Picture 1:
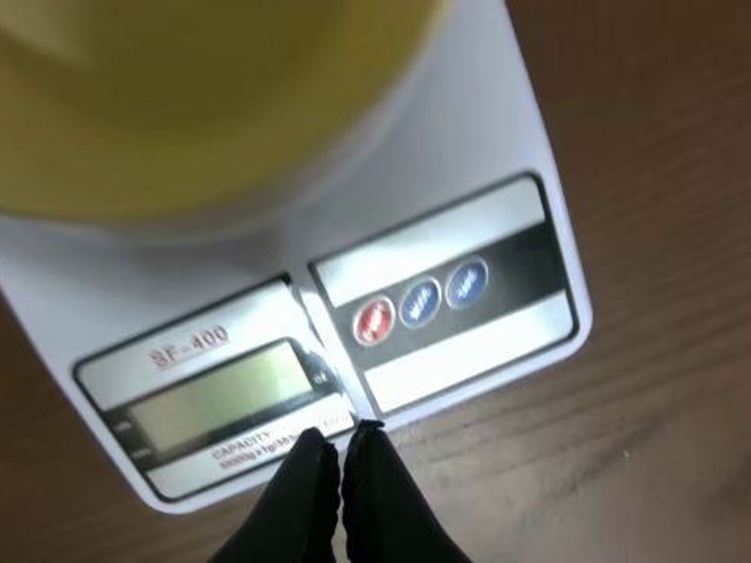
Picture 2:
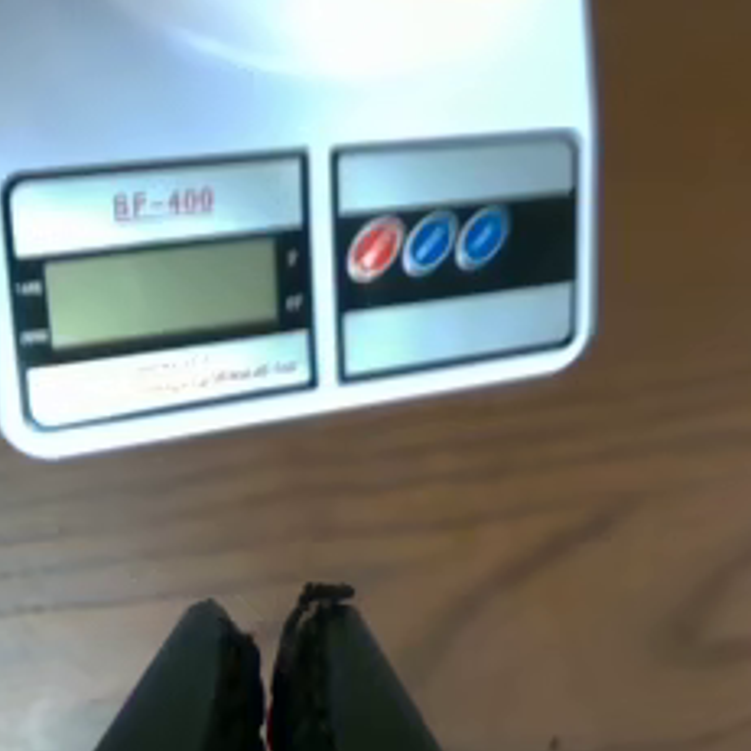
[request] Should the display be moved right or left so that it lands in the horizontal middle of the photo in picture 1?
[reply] right
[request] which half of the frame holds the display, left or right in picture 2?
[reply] left
